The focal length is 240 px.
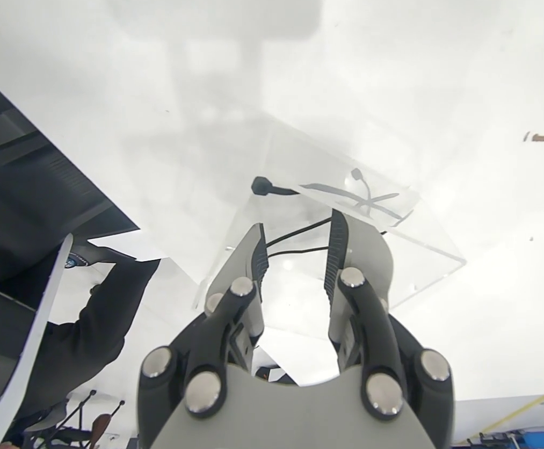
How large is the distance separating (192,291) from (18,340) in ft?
3.62

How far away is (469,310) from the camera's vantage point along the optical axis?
19.6 cm

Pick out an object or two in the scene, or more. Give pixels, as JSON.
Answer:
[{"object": "flat clear tray", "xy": [433, 250]}]

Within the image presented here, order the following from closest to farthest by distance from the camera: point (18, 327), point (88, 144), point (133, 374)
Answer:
point (88, 144), point (18, 327), point (133, 374)

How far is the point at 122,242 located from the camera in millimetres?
640

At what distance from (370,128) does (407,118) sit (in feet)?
0.05

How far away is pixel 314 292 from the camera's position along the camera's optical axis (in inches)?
7.43

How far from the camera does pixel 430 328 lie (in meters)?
0.22

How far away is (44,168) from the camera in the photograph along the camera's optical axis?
0.47 m

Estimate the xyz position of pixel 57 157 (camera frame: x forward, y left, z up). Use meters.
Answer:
(0.480, 0.384, 0.123)

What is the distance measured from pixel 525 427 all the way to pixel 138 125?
6.01 m

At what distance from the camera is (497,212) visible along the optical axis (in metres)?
0.12

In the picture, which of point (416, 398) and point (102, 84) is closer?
point (416, 398)

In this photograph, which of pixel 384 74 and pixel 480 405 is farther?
pixel 480 405

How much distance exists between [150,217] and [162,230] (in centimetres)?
1.0

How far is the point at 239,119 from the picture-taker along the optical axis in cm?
10.3

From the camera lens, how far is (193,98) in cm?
9.9

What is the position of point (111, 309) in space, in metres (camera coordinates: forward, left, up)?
(0.798, 0.485, -0.259)
